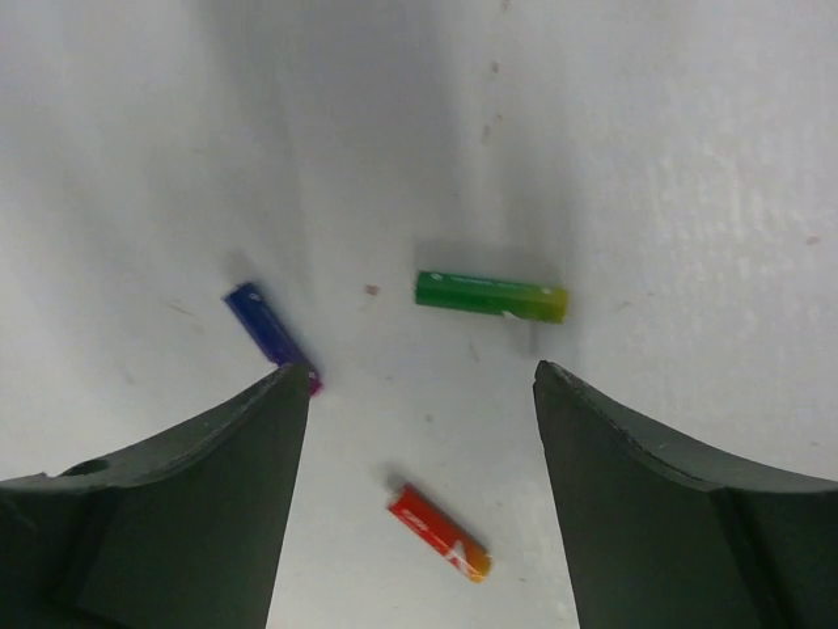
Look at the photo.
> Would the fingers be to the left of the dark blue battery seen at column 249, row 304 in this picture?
nope
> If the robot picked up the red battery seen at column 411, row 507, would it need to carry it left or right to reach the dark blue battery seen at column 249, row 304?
left
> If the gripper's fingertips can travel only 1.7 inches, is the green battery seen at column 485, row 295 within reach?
yep
